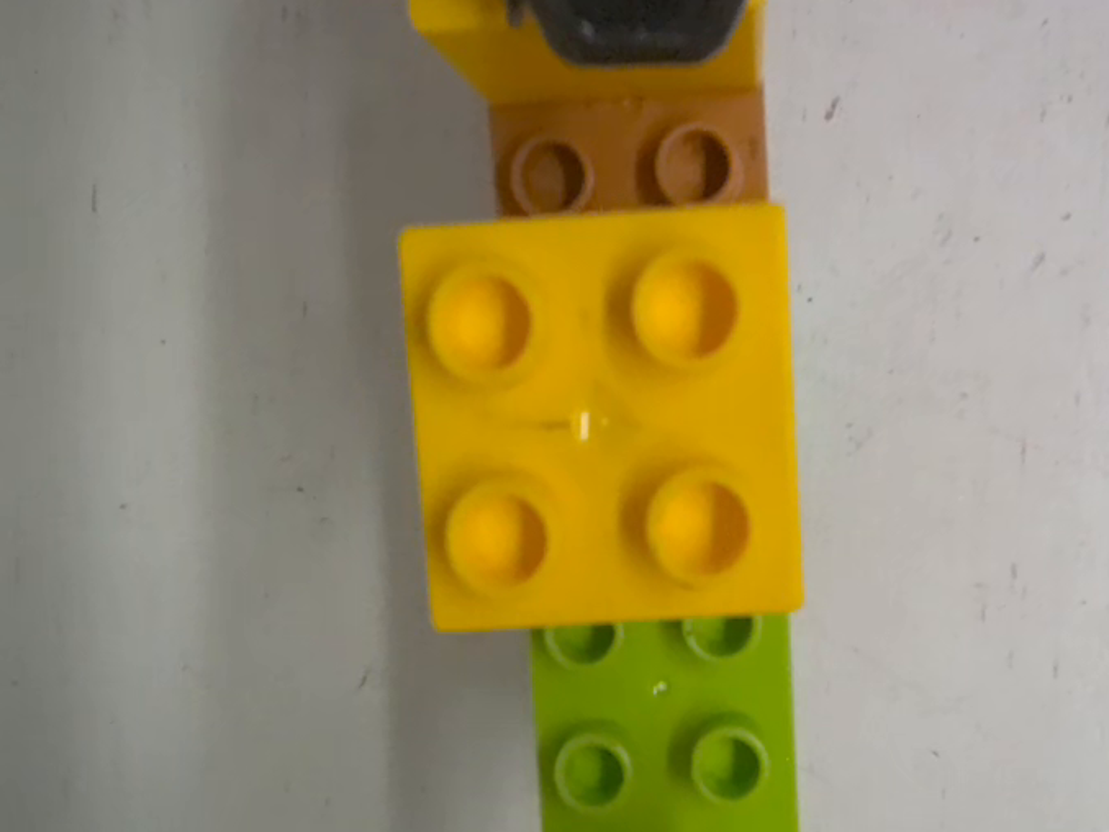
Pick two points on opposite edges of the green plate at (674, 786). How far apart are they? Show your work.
Real size ≈ 2.6 cm
Opposite edges: (542, 791), (796, 779)
Size in pixels = √((796 - 542)² + (791 - 779)²) = 254 px
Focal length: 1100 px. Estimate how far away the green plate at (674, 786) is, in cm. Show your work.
Distance from the camera = focal length × real size / size in pixels = 1100 × 2.6 / 254 = 11.3 cm
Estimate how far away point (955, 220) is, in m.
0.18
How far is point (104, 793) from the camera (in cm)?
19.4
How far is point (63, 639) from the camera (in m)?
0.19
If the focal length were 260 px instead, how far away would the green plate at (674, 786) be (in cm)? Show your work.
Distance from the camera = focal length × real size / size in pixels = 260 × 2.6 / 254 = 2.7 cm
